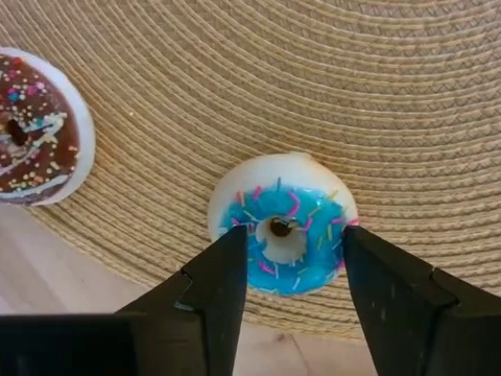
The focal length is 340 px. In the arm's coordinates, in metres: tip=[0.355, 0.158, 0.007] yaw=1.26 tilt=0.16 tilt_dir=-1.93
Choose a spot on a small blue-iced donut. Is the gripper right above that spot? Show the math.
Small blue-iced donut: at (280, 194)
Where the gripper would land: (303, 244)
Offset right in the image ≈ -0.007 m
Offset up in the image ≈ 0.019 m
Image right, in the arm's axes = (cos(yaw), sin(yaw)) = (cos(1.26), sin(1.26)) = (0.306, 0.952)
Image up, in the arm's axes = (-sin(yaw), cos(yaw)) = (-0.952, 0.306)
Move = offset right × image right + offset up × image up = -0.007 × (0.306, 0.952) + 0.019 × (-0.952, 0.306) = (-0.020, -0.001) m
Goal = tip + move = (0.355, 0.158) + (-0.020, -0.001) = (0.335, 0.157) m
Length of the move = √((-0.020)² + (-0.001)²) = 0.02002 m
Lined up (within 0.02 m)? 0.02002 ≥ 0.02, so no
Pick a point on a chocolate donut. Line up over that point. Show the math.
Chocolate donut: at (16, 124)
Where the gripper would land: (303, 244)
Offset right in the image ≈ -0.092 m
Offset up in the image ≈ 0.037 m
Image right, in the arm's axes = (cos(yaw), sin(yaw)) = (cos(1.26), sin(1.26)) = (0.306, 0.952)
Image up, in the arm's axes = (-sin(yaw), cos(yaw)) = (-0.952, 0.306)
Move = offset right × image right + offset up × image up = -0.092 × (0.306, 0.952) + 0.037 × (-0.952, 0.306) = (-0.063, -0.076) m
Goal = tip + move = (0.355, 0.158) + (-0.063, -0.076) = (0.292, 0.082) m
Length of the move = √((-0.063)² + (-0.076)²) = 0.099 m
Lined up already (within 0.02 m)? 0.099 ≥ 0.02, so no
